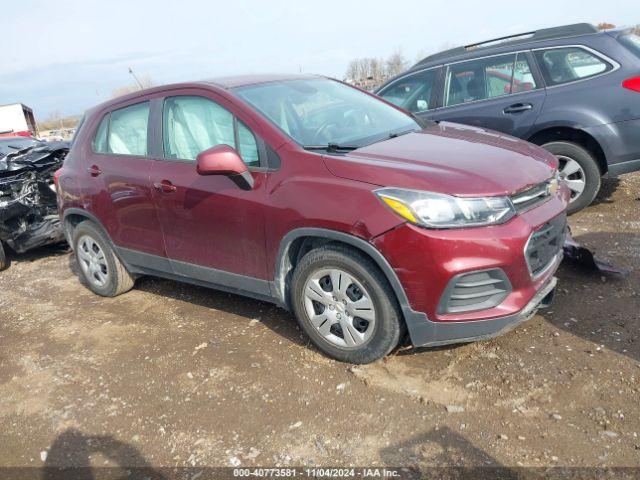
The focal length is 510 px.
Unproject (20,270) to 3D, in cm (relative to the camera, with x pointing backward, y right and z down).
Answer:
(-616, -360, 37)

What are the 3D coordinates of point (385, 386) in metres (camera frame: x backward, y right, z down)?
(-2.97, 0.38, 0.85)

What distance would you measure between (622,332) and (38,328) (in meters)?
4.48

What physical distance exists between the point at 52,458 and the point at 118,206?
6.57ft

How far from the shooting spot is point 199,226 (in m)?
3.56

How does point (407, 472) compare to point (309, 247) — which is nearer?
point (407, 472)

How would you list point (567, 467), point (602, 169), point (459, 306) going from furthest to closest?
point (602, 169) → point (459, 306) → point (567, 467)

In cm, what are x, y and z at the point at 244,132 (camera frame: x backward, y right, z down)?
(-332, -49, -70)

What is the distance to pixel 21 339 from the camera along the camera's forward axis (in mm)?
4227

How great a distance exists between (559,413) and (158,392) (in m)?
2.31

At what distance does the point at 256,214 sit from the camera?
3.20m

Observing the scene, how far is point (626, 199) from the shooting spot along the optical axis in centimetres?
565

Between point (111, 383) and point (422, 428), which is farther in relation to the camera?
point (111, 383)

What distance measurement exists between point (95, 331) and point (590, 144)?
4870 mm

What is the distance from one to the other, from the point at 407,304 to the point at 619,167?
3319mm

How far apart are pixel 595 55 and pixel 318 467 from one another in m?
4.67

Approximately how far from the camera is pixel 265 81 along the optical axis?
12.5 ft

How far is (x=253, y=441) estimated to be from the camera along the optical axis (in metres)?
2.67

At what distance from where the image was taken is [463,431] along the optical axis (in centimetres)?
255

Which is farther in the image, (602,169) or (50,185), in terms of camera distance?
(50,185)

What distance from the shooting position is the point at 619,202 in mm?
5586

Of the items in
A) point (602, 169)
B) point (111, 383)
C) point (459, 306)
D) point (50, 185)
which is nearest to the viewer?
point (459, 306)

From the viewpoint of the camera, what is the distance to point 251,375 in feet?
10.7
